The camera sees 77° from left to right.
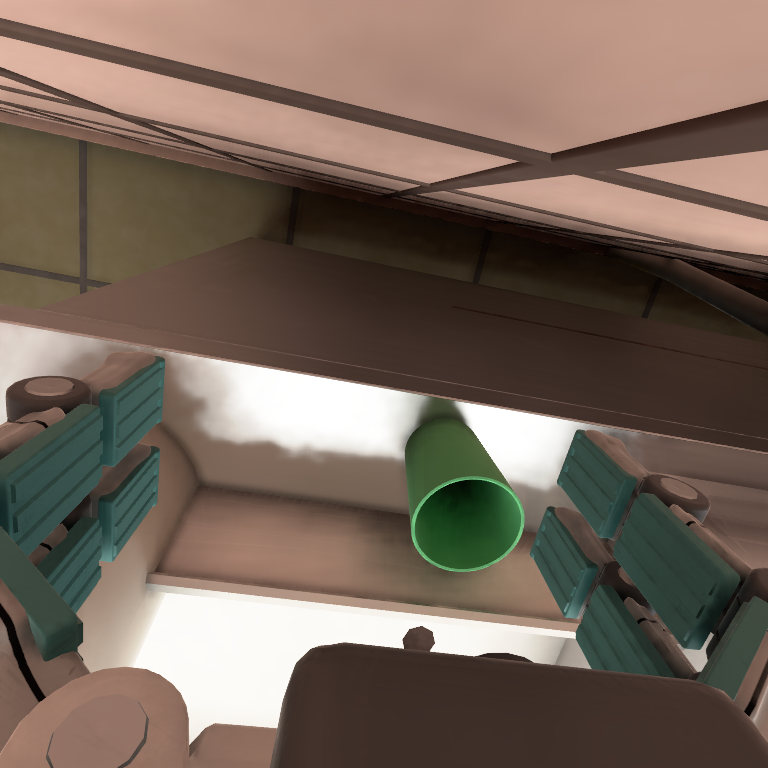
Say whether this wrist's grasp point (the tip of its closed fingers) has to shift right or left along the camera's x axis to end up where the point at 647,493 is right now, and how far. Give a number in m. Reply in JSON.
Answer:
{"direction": "right", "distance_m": 0.068}

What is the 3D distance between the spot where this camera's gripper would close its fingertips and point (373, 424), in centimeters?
20.4

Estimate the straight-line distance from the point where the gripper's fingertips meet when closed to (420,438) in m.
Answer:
0.189

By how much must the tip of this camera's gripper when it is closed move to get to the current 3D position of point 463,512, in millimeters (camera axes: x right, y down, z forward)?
(61, 64, 187)

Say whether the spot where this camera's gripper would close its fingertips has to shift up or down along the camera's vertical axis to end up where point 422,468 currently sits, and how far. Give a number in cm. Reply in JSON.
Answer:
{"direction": "down", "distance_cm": 2.7}

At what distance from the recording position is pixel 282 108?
0.165 metres

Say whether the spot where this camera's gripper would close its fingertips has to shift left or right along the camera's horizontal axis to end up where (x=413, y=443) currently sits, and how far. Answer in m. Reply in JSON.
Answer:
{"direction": "right", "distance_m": 0.026}

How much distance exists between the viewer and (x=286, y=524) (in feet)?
1.101

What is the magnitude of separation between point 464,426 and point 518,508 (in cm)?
8.0

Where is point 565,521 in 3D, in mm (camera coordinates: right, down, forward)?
(56, 42, 148)

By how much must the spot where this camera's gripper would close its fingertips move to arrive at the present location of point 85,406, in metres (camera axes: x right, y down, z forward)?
(-0.055, -0.020, -0.049)

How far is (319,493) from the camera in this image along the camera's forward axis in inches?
14.55

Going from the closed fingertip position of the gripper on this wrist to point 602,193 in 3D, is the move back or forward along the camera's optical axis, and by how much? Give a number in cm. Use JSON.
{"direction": "forward", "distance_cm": 5.5}

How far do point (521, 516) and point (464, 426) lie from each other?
3.28 inches

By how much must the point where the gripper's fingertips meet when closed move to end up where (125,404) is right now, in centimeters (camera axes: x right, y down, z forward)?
(-5.4, -2.0, -3.7)

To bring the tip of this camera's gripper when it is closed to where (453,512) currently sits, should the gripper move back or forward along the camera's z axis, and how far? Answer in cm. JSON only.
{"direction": "forward", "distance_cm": 18.9}

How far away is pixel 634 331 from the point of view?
0.901 m

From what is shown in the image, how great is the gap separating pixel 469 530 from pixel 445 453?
0.198ft

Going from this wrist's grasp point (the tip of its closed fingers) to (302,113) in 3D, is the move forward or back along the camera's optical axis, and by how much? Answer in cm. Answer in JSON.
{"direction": "forward", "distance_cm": 1.9}

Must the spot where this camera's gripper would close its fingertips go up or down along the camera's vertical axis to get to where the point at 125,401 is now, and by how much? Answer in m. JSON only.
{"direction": "up", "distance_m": 0.021}
